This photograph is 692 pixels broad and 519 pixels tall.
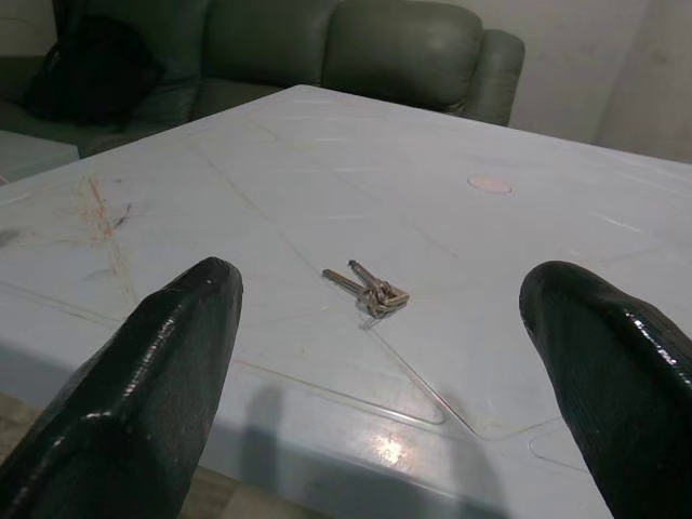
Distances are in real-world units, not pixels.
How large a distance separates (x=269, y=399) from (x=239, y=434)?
0.79 inches

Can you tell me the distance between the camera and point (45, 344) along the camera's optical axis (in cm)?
21.1

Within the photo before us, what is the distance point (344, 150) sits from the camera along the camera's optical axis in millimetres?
546

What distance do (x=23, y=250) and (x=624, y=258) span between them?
1.507 ft

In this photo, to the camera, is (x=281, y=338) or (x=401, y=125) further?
(x=401, y=125)

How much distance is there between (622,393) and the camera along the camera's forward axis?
6.9 cm

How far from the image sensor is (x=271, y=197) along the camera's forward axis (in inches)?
15.53

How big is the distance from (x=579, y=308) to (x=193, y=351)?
6.9 centimetres

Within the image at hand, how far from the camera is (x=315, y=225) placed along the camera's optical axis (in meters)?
0.355

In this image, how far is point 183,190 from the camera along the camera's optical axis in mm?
381

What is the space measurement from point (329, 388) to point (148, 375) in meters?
0.157

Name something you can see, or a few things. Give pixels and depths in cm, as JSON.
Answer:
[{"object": "keys", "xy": [368, 288], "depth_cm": 27.9}]

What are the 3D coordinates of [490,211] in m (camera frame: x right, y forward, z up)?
(0.144, 0.436, 0.044)

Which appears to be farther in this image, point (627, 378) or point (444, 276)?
point (444, 276)

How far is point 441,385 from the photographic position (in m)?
0.221

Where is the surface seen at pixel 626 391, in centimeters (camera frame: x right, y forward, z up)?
(4.4, 6.8, -2.1)

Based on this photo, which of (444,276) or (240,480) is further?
(444,276)

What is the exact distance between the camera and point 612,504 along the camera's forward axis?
0.072 meters
